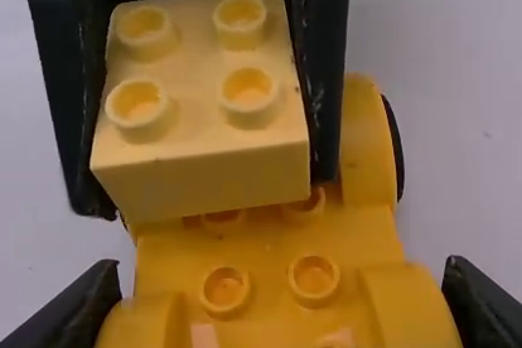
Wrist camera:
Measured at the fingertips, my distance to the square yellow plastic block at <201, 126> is 1.5 in.
